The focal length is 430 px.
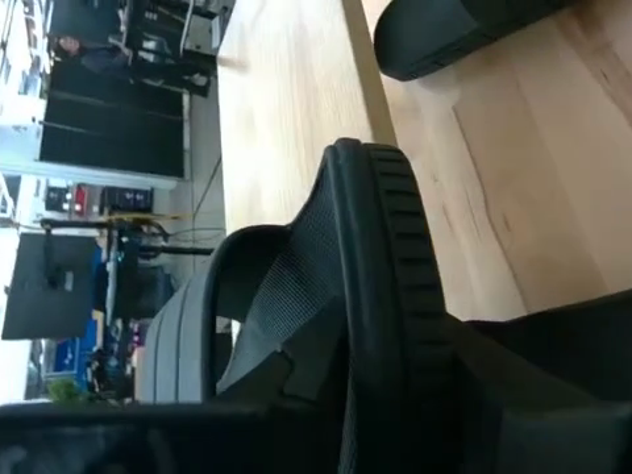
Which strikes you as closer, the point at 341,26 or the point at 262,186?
the point at 341,26

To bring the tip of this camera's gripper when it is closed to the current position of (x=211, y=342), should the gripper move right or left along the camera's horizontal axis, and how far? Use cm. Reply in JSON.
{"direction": "left", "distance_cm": 4.7}

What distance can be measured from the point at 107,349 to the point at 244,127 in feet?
9.781

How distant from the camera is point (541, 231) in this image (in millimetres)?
261

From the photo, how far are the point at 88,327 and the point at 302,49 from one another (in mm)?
3019

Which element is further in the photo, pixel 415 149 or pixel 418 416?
pixel 415 149

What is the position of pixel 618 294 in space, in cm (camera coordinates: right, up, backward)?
(14.9, -2.8, -20.0)

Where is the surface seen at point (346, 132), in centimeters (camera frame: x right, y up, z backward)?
(1.4, 4.6, -18.7)

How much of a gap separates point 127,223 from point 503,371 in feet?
10.172

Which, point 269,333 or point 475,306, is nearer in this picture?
point 269,333

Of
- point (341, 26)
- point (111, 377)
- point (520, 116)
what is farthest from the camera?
point (111, 377)

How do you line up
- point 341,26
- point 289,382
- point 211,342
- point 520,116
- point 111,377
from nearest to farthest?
point 289,382
point 211,342
point 341,26
point 520,116
point 111,377

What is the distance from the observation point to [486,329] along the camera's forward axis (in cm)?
26.2

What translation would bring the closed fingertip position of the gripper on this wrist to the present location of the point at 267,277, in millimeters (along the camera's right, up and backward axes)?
(-33, 6, -40)

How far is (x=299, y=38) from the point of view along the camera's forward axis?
24.7 cm

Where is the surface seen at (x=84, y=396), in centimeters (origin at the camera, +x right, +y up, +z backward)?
(-136.0, -94.5, -257.1)

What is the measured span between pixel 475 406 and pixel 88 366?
10.385 ft

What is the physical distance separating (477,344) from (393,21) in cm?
35.1

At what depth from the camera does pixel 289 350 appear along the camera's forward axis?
2.96 inches

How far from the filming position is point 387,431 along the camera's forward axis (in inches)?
2.84

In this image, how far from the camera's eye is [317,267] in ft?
0.384

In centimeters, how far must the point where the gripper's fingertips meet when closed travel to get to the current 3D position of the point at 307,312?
2.2

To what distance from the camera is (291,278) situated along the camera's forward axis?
0.133 meters

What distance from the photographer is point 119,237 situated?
2860 millimetres

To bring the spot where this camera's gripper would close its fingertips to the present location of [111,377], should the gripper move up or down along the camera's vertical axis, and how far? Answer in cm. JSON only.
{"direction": "down", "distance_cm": 87.5}

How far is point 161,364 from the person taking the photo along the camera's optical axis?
0.150 metres

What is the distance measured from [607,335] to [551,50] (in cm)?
18.0
